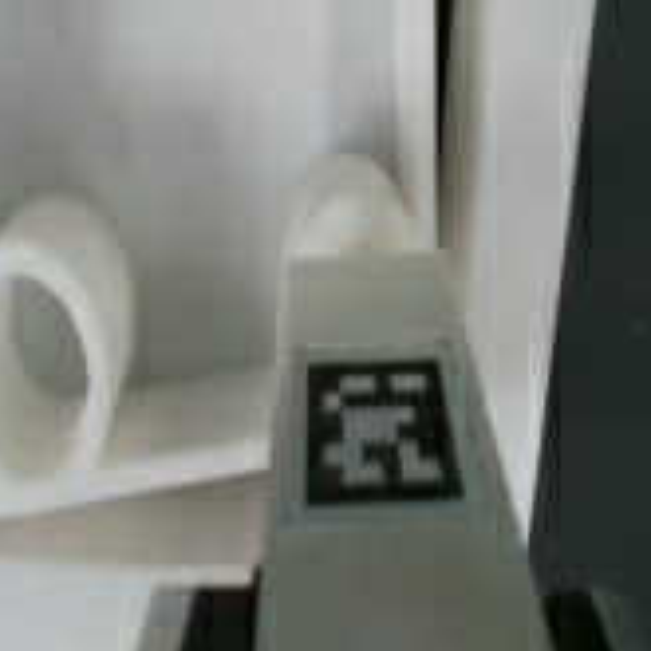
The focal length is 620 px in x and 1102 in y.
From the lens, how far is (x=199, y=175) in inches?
5.88

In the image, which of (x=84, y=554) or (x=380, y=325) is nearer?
(x=380, y=325)

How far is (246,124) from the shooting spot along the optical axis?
148 mm

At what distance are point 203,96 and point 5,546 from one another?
2.75 inches

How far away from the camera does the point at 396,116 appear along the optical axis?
14.9 centimetres

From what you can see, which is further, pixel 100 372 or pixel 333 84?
pixel 333 84

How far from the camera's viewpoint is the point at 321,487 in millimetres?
72

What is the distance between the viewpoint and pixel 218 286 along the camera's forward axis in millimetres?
154

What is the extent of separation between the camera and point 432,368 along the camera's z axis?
3.27 inches

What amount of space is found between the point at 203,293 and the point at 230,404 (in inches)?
0.72

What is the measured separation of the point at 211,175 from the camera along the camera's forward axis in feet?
0.491

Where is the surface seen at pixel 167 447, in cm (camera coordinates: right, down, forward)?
(-3.4, 1.5, 13.7)

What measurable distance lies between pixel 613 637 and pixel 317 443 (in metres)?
0.038

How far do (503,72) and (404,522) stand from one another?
73 millimetres

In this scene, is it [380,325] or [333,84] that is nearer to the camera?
[380,325]

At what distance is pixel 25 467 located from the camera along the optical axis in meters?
0.133

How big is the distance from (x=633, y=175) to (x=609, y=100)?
13 millimetres

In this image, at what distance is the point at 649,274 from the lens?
6.47 inches

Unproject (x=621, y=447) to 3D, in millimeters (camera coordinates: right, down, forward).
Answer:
(83, 19, 174)

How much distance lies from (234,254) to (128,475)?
0.039 m

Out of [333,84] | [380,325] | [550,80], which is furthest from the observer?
[333,84]

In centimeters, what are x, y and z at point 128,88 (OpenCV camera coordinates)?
(-4.5, -3.1, 14.5)

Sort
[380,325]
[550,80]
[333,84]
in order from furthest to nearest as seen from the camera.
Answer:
[333,84], [550,80], [380,325]
